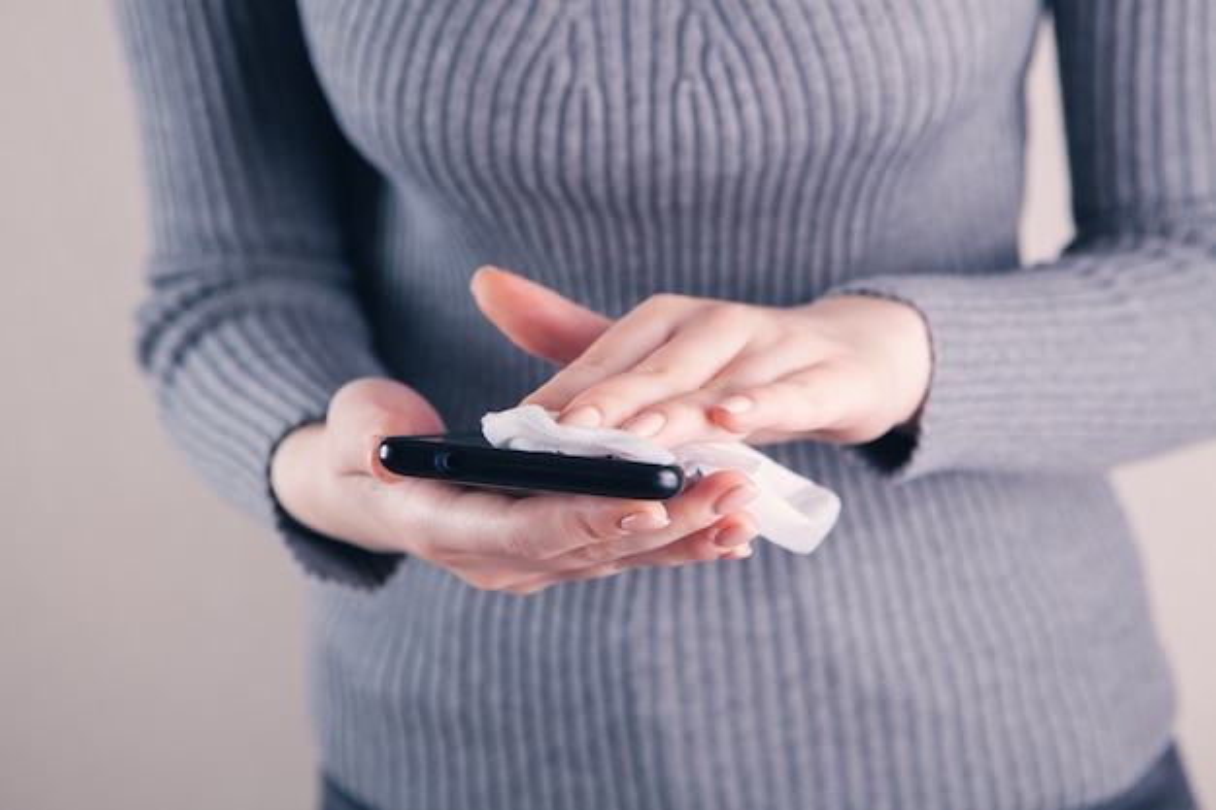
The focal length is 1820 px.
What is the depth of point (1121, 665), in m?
0.673
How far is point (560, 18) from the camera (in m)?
0.614
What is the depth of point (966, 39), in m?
0.621
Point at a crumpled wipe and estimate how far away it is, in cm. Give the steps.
Pixel: (777, 482)
Edges: (490, 412), (836, 513)
Apparent size = sqrt((836 - 490)^2 + (513 - 412)^2) = 360 px
True size: about 10.0 cm
Depth = focal length * true size / apparent size = 1820 * 10.0 / 360 = 50.6 cm
